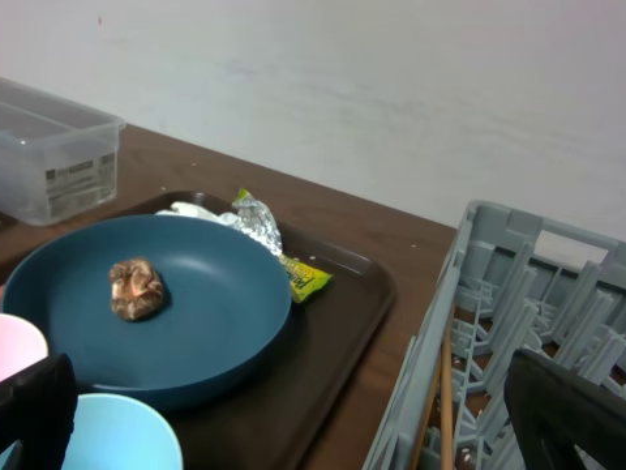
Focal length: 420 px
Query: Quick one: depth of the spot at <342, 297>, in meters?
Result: The camera is 0.416 m from the spot at <342, 297>.
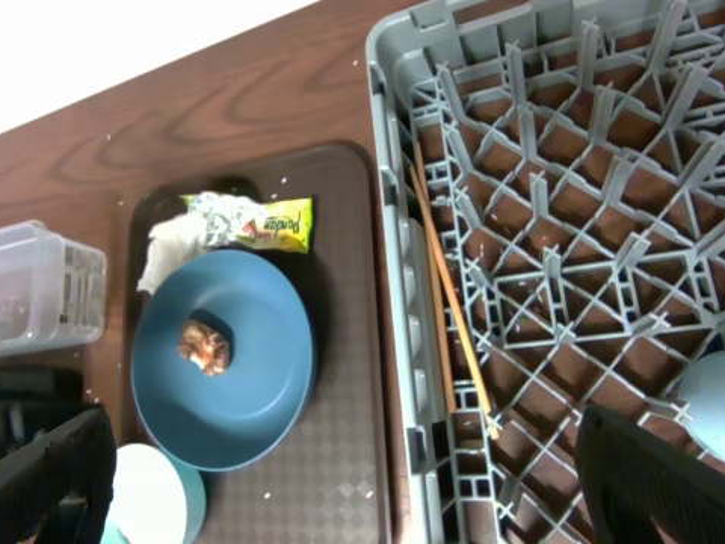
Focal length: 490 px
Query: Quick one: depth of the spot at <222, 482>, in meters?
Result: The camera is 0.476 m from the spot at <222, 482>.
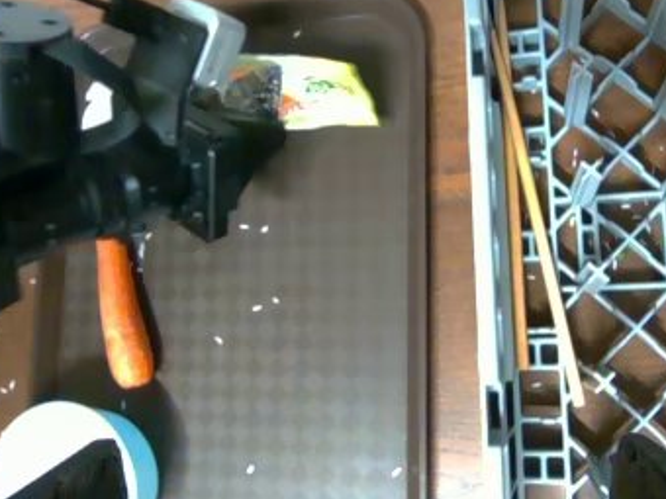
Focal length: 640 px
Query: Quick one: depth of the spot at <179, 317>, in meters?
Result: The camera is 0.472 m from the spot at <179, 317>.
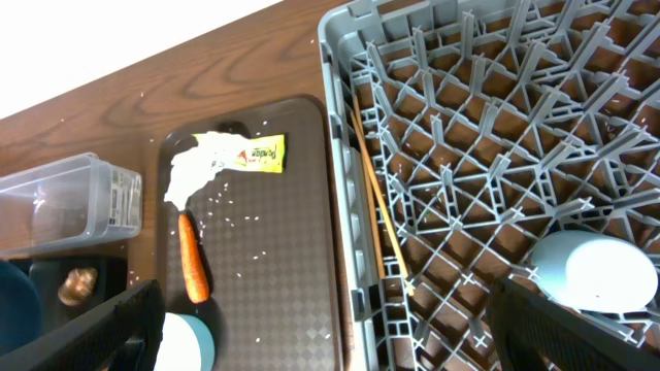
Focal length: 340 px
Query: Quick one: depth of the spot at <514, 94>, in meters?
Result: The camera is 0.389 m from the spot at <514, 94>.
